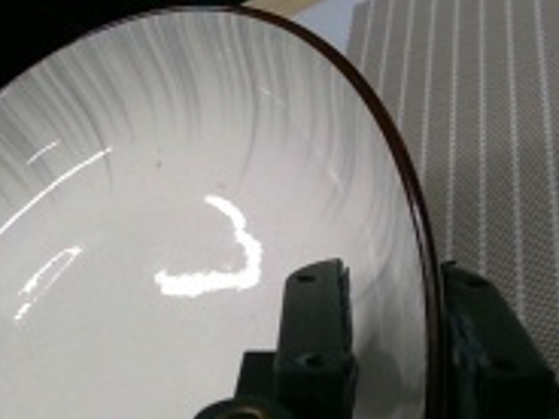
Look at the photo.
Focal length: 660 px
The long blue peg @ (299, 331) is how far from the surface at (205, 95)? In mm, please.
not visible
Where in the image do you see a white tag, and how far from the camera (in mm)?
white tag not visible
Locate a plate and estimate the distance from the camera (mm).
(135, 314), 159 mm
